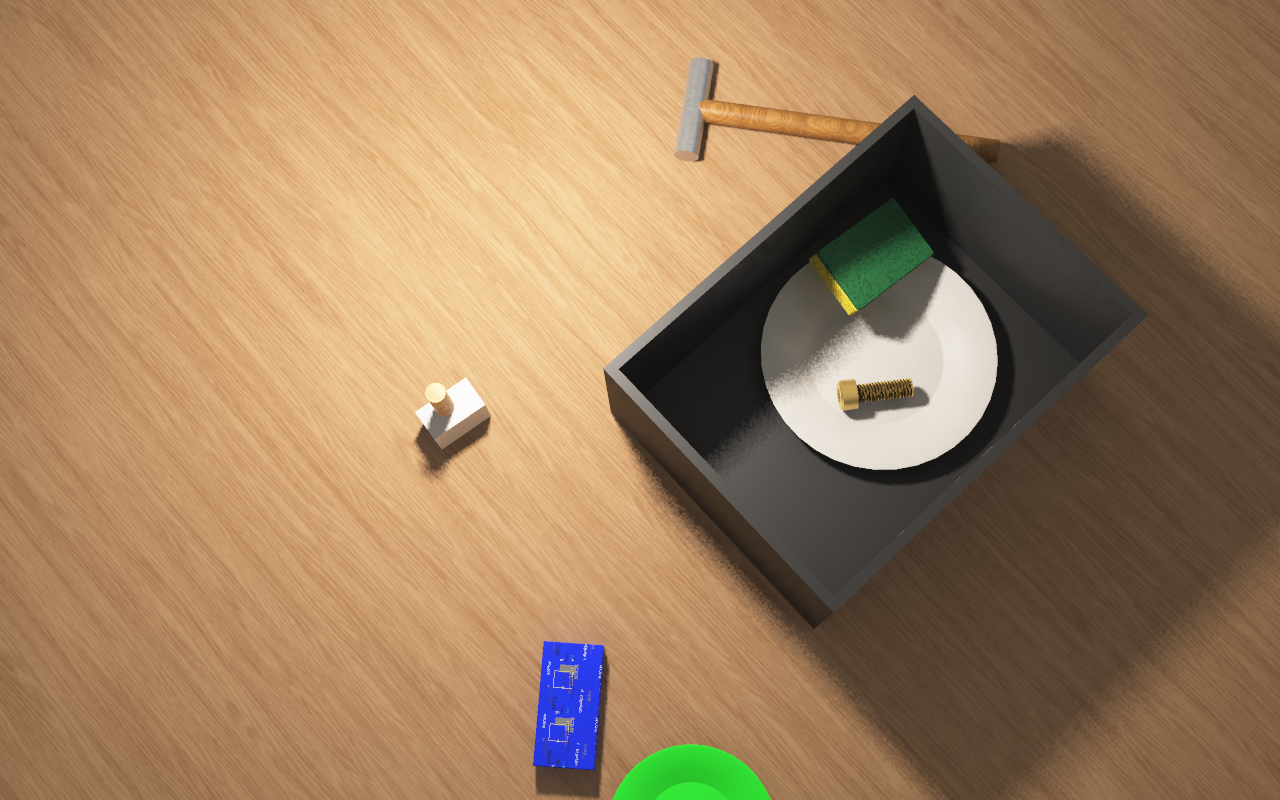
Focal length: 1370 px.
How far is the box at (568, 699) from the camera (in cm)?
128.2
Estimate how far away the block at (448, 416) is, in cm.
134.7
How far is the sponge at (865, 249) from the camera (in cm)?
137.0
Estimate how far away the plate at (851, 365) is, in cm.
139.3
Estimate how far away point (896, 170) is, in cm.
143.7
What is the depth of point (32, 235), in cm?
147.6
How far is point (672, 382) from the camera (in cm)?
141.9
